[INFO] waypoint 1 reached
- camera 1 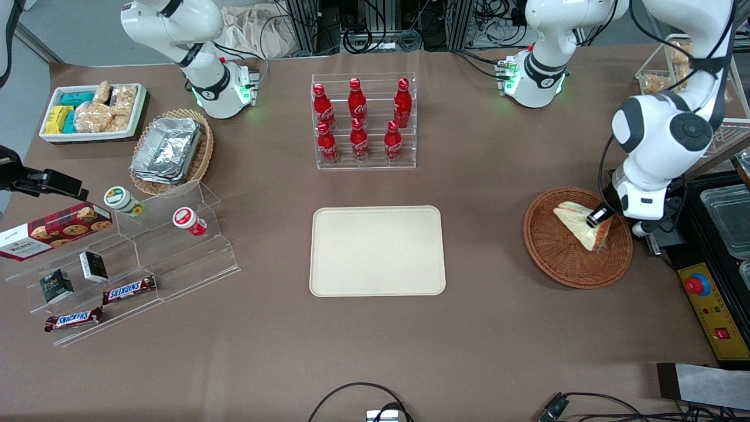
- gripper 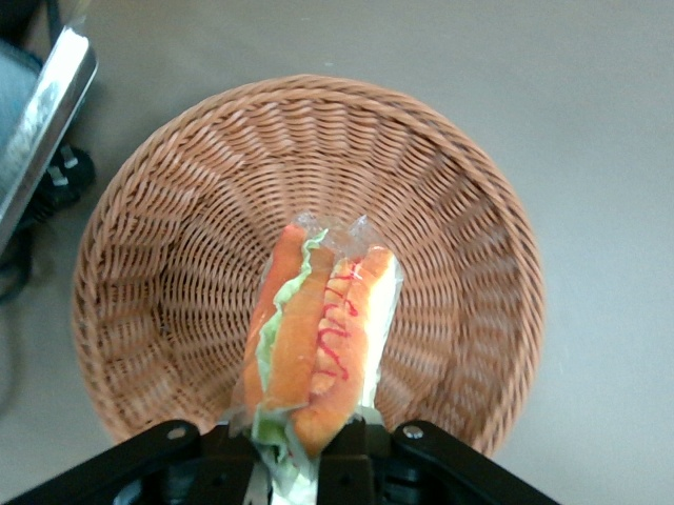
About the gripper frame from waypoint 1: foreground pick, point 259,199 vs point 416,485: point 416,485
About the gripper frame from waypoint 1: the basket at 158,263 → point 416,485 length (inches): 9.4
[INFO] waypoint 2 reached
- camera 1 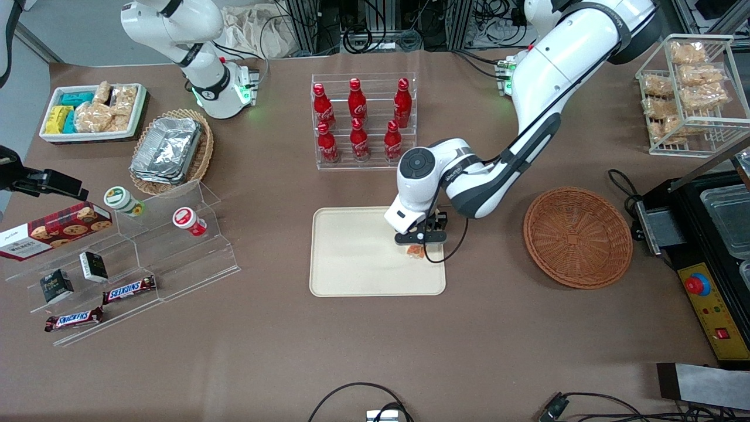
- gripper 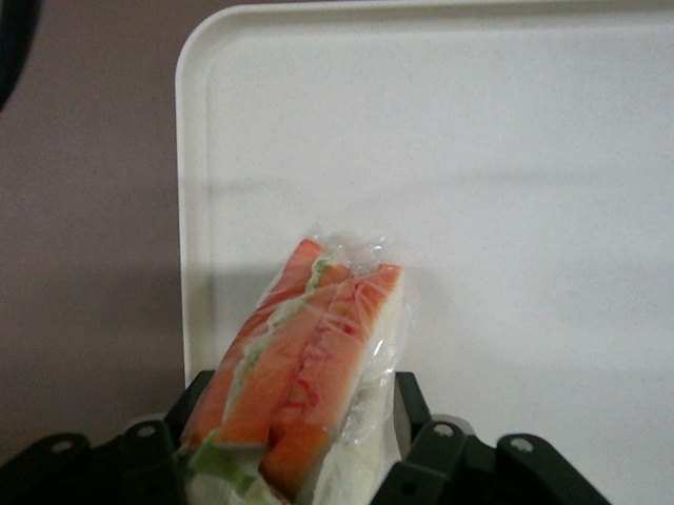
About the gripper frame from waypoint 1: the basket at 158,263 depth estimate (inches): 11.2
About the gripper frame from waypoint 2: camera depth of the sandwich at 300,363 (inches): 5.3
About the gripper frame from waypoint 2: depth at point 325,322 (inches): 5.9
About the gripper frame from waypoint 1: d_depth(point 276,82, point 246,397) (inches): 5.0
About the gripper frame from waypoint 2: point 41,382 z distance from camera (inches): 8.8
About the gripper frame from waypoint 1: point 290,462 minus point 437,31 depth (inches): -7.4
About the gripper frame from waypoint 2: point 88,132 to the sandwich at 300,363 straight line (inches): 6.8
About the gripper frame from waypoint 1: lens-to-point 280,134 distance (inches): 10.6
